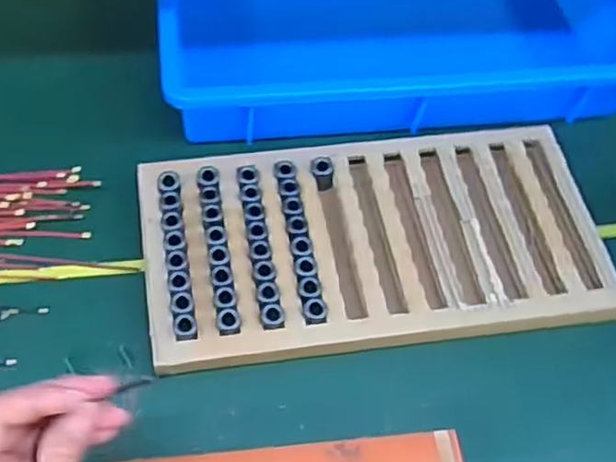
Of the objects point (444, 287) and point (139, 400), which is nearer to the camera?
point (139, 400)

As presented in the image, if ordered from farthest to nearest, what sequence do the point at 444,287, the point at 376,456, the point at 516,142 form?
the point at 516,142 > the point at 444,287 > the point at 376,456

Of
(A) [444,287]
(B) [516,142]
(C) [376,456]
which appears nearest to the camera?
(C) [376,456]

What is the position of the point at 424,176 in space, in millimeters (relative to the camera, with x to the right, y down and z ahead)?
(95, -45, 563)

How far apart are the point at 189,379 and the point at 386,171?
0.24 m

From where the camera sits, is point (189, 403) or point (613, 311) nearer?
point (189, 403)

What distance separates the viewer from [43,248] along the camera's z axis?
520mm

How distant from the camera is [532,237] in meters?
0.55

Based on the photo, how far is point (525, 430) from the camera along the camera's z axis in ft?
1.60

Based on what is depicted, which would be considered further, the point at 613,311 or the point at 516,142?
the point at 516,142

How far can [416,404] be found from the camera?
48.7 centimetres

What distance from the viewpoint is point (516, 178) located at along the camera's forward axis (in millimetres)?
569

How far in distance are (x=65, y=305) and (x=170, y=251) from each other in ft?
0.29

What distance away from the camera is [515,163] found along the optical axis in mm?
577

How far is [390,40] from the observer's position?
0.68 metres

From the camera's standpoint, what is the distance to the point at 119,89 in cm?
59.0

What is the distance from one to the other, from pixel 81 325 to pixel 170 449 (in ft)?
0.37

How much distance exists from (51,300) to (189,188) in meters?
0.14

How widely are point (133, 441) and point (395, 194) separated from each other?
10.99 inches

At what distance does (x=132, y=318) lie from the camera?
0.50 meters

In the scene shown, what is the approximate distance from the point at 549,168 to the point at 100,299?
0.39 metres

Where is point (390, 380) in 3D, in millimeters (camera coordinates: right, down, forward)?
(58, 107, 488)

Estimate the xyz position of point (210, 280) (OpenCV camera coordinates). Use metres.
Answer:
(-0.072, 0.037, 0.492)
